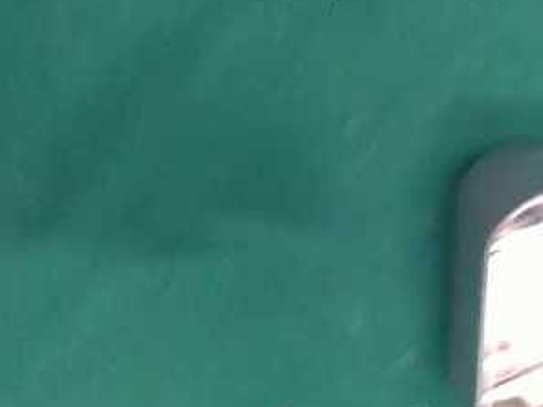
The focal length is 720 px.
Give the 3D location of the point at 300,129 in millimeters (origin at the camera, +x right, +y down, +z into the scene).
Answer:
(8, -17, 176)

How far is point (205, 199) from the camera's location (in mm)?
182

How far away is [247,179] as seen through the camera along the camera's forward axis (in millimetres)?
180

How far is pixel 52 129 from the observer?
171 mm

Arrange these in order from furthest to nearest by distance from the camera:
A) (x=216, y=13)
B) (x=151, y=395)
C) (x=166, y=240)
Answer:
(x=151, y=395) → (x=166, y=240) → (x=216, y=13)

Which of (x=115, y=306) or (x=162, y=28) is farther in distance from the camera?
(x=115, y=306)

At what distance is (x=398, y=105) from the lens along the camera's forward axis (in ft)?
0.576

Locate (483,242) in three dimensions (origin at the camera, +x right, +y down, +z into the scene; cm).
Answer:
(5.4, 1.0, 18.0)

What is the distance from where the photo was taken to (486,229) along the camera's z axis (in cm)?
17.8

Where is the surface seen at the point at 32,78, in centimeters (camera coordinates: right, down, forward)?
(-4.9, -2.6, 16.6)

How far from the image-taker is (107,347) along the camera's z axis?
19.8 centimetres

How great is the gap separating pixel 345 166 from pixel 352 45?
0.030 meters

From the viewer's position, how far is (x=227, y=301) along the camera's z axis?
19.5cm

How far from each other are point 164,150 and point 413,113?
60mm

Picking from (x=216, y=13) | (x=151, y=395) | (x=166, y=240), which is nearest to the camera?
(x=216, y=13)

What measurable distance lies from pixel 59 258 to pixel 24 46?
5.0 cm

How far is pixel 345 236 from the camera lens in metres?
0.190

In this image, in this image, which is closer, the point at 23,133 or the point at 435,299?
the point at 23,133

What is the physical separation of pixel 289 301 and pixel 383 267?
2.7 cm

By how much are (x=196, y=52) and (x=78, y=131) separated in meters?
0.032

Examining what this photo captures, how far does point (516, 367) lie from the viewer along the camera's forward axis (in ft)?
0.699

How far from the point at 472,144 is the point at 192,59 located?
7.1cm

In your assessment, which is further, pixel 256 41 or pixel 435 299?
pixel 435 299
